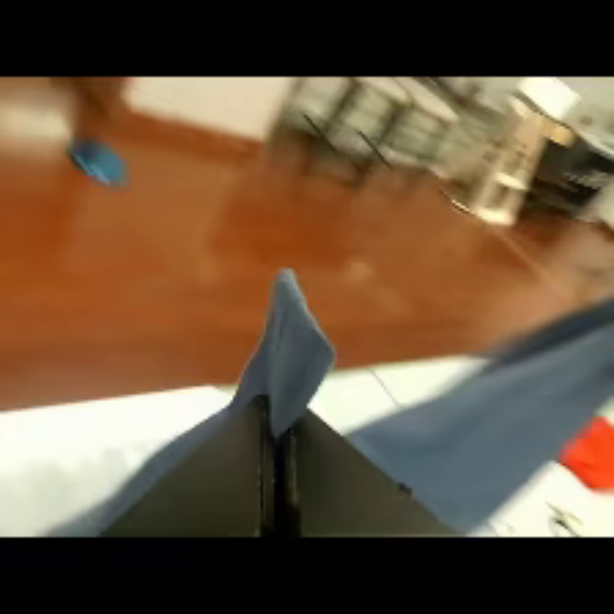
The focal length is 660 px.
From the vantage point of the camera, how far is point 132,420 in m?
0.823

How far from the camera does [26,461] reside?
70.8cm

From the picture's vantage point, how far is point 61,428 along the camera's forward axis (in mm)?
762

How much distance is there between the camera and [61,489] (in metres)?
0.706

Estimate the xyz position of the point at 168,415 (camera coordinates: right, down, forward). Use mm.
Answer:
(-154, 127, 860)

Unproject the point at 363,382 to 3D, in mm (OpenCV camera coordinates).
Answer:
(133, 112, 1139)

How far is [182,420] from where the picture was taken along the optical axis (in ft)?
2.833

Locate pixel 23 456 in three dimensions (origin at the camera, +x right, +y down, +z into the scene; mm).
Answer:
(-284, 150, 711)

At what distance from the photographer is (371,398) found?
1.114m

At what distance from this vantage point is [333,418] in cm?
102.2

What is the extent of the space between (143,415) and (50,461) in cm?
14.3

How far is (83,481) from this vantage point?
0.727m

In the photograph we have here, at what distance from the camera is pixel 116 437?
2.600 ft
